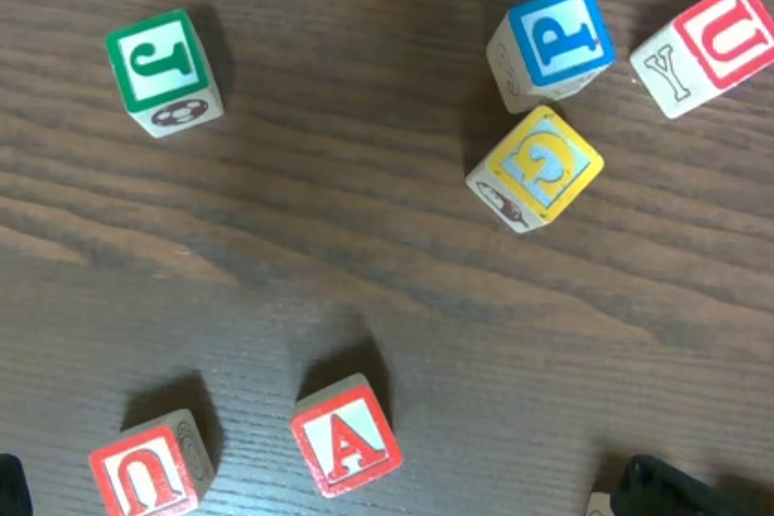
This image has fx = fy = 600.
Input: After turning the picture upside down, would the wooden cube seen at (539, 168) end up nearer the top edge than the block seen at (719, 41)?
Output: yes
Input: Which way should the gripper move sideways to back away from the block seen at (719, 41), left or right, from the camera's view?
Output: left
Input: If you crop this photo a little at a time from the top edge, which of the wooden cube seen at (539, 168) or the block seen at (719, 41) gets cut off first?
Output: the block
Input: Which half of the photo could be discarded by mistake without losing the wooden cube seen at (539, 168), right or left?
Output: left
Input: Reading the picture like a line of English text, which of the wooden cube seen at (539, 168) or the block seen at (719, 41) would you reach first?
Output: the wooden cube
